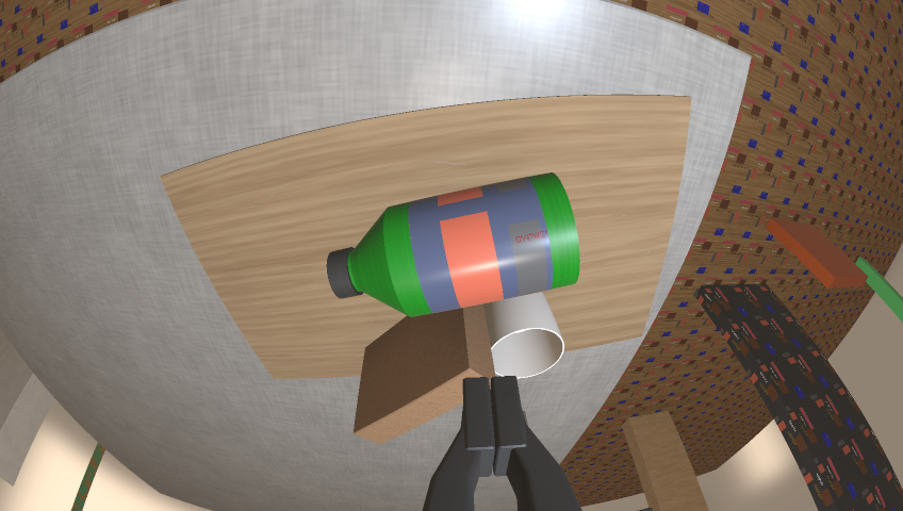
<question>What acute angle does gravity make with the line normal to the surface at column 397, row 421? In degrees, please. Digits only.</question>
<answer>0</answer>
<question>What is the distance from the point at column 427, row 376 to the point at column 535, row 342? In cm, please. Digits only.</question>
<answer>11</answer>
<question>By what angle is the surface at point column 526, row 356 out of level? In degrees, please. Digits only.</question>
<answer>88</answer>
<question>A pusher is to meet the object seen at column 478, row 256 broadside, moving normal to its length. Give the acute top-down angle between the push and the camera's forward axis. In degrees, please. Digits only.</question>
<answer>12</answer>
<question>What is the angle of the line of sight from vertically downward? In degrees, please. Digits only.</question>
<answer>35</answer>
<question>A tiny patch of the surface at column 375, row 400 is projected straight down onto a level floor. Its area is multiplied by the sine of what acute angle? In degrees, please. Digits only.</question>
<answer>0</answer>
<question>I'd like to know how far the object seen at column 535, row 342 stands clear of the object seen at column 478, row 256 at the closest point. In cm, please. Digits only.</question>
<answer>3</answer>
